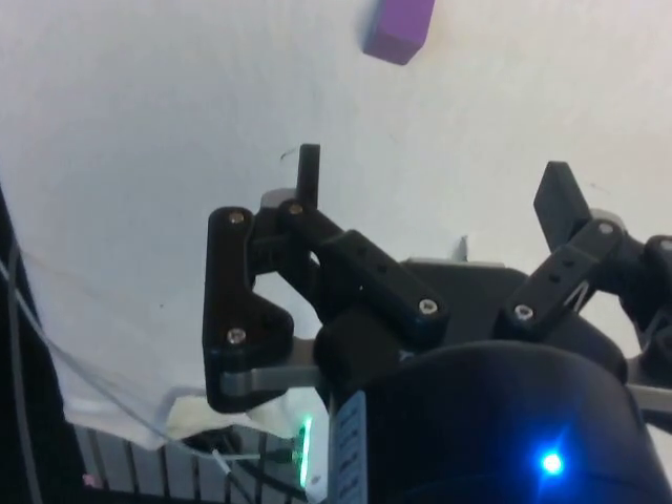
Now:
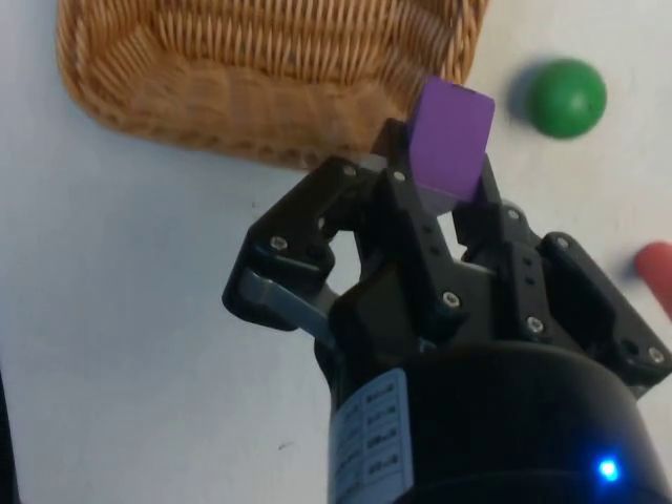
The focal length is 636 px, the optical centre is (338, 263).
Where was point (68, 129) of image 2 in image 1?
out of view
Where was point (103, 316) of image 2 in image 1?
out of view
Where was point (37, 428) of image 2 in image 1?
[6, 141]
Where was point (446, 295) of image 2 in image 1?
moved
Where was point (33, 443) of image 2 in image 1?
[5, 160]
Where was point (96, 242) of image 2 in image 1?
out of view
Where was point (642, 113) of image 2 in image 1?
out of view
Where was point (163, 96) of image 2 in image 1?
out of view
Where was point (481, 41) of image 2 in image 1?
out of view
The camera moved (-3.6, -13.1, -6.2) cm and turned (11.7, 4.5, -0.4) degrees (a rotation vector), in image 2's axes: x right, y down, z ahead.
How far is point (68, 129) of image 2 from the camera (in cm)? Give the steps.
Match in image 1: out of view, so can't triangulate
Estimated depth ≈ 39.7 cm
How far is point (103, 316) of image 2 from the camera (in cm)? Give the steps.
Match in image 1: out of view, so can't triangulate
Estimated depth ≈ 47.0 cm
